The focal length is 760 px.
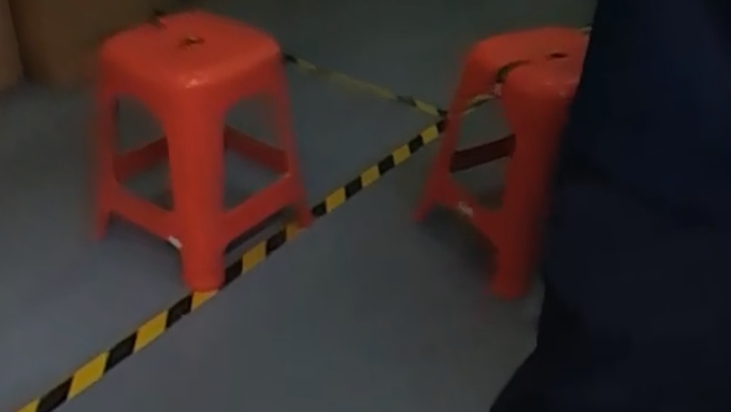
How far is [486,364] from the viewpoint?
1.39 meters

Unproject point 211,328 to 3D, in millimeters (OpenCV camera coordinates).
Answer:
(-298, 237, 1471)

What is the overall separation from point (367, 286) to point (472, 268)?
0.23 meters

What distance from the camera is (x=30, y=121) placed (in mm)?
1698

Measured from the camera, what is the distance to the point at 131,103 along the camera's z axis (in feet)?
4.88

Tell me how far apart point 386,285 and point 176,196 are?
0.45 metres

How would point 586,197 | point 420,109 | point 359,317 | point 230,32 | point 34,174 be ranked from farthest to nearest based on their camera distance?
point 420,109 > point 34,174 > point 359,317 > point 230,32 > point 586,197

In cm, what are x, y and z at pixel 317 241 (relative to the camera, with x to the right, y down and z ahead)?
(-10.5, 7.8, 167.0)

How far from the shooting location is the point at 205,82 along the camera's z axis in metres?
1.30

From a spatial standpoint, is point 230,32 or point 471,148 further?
point 471,148

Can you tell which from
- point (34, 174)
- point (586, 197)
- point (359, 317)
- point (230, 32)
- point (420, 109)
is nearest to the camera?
point (586, 197)

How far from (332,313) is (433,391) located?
245 millimetres

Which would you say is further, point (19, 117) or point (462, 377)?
point (19, 117)

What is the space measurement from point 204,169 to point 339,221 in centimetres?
41.8

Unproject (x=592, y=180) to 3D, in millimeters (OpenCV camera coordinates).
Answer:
(172, -20, 580)

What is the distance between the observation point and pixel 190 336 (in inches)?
57.36

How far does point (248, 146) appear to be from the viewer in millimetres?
1666

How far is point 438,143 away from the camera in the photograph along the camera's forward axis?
1.81 meters

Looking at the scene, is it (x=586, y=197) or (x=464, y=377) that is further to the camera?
(x=464, y=377)

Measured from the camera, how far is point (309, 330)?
1.50 meters

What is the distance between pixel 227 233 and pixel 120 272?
0.908ft

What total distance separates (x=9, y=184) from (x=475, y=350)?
1078 mm

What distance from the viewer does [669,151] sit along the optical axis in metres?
0.54
